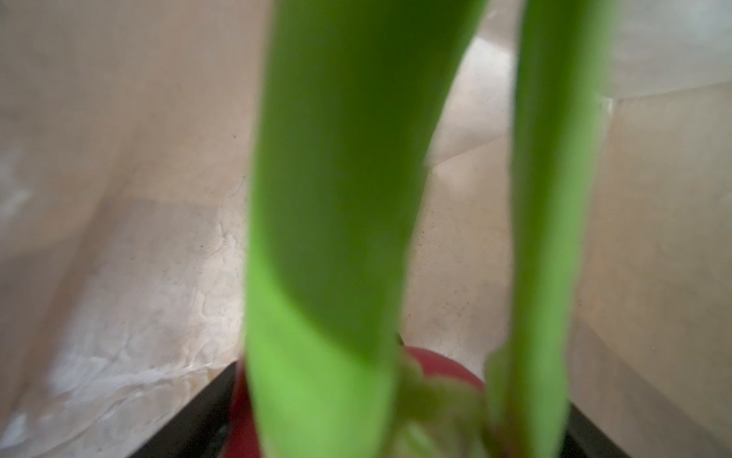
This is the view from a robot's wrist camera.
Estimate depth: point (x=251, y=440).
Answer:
About 8.9 cm.
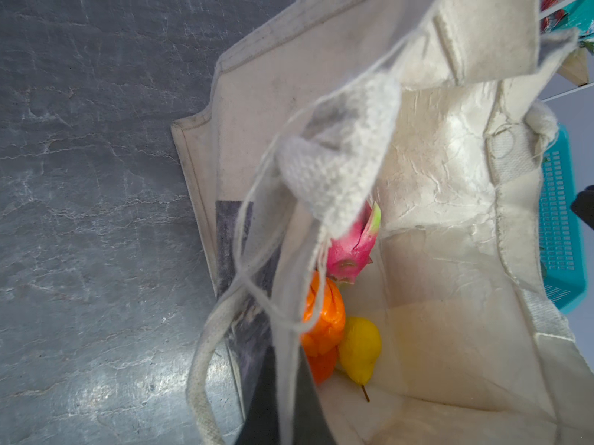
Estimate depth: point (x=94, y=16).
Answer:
About 24.4 cm.
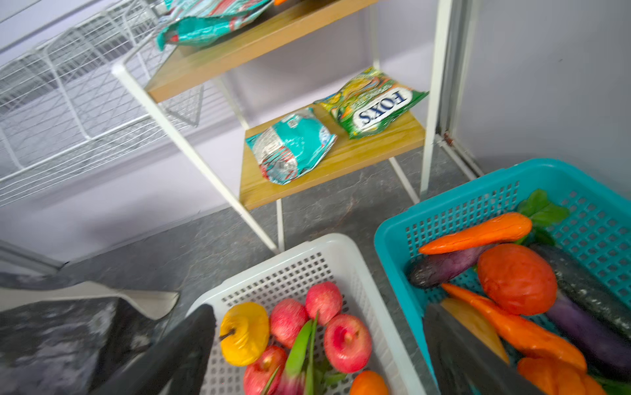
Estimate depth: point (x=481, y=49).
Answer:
About 38.8 cm.
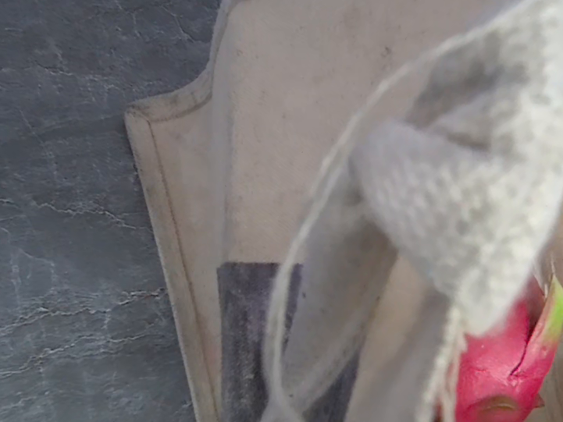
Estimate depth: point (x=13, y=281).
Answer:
About 28.2 cm.
